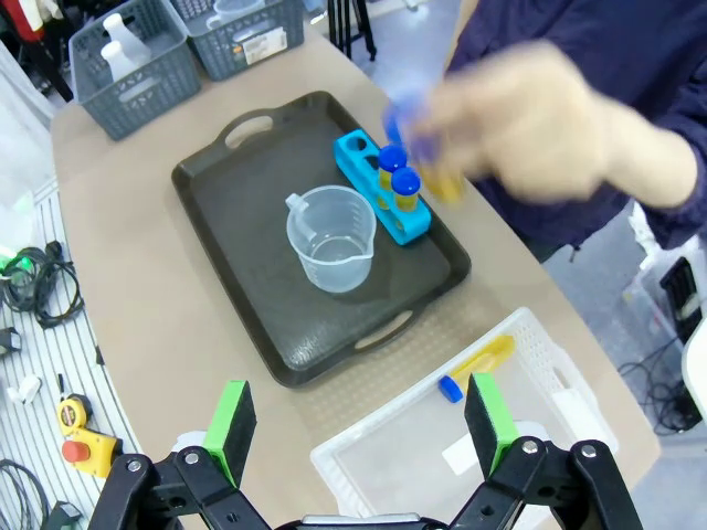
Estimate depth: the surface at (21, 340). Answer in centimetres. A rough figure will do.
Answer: 64
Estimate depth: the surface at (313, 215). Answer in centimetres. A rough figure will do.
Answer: 48
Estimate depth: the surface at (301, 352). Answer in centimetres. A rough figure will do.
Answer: 49
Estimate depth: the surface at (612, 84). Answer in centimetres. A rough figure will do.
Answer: 37
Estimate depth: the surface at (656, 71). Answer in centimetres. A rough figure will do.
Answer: 32
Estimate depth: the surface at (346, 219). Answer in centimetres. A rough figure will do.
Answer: 50
